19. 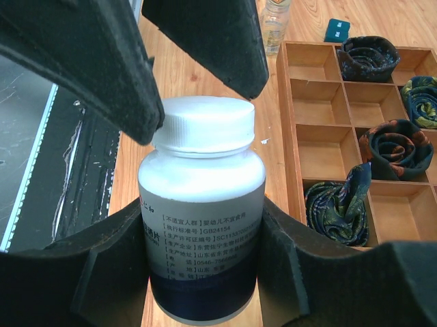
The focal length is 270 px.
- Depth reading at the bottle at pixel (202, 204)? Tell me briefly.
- About 8.5 centimetres.
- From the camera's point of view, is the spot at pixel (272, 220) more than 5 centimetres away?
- yes
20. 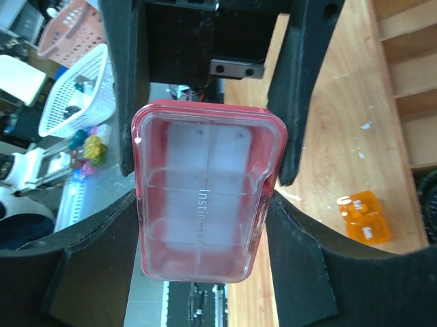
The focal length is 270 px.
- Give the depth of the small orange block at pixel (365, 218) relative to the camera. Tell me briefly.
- The depth is 29.5 centimetres.
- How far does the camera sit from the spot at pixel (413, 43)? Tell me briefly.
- 32.4 centimetres.
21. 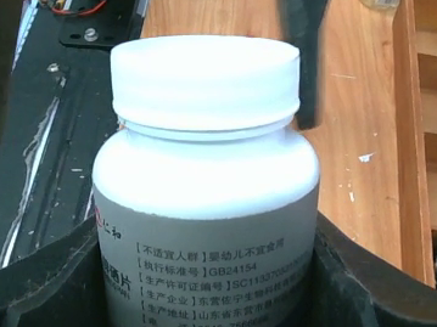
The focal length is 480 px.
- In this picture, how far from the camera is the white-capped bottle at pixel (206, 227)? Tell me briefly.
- About 8.5 centimetres.
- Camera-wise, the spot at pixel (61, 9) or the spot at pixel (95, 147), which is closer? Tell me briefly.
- The spot at pixel (95, 147), it seems.
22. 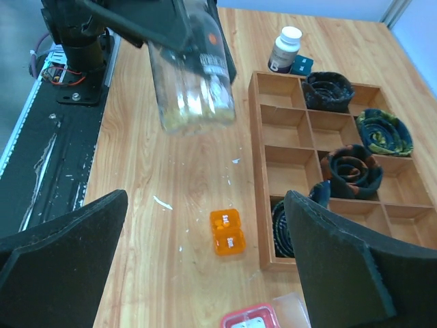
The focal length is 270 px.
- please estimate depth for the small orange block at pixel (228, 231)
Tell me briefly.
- Depth: 35.1 centimetres.
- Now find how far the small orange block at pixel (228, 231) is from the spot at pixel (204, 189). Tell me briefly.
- ~8.0 centimetres
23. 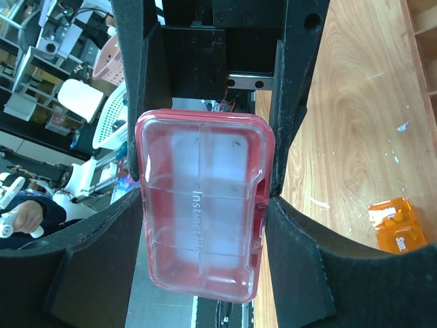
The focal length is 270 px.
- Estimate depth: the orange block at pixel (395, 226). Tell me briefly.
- Roughly 27.1 centimetres.
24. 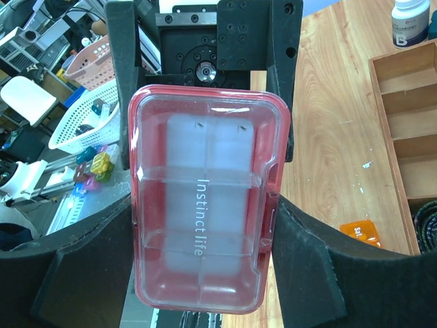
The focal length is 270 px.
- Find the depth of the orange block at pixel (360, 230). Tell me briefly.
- The depth is 32.6 centimetres.
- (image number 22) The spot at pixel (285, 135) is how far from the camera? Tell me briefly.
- Depth: 48.0 centimetres.
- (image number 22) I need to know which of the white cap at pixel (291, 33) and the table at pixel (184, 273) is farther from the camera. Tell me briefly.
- It's the white cap.
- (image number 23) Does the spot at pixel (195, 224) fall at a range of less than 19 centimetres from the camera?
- yes
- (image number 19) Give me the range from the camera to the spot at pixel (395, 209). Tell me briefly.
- Its depth is about 36.4 centimetres.
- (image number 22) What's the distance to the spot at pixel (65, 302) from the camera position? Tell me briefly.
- Looks like 9.1 centimetres.
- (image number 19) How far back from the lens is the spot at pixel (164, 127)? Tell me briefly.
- Maybe 8.5 centimetres.
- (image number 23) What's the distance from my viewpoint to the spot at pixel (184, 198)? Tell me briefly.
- Approximately 13.3 centimetres.
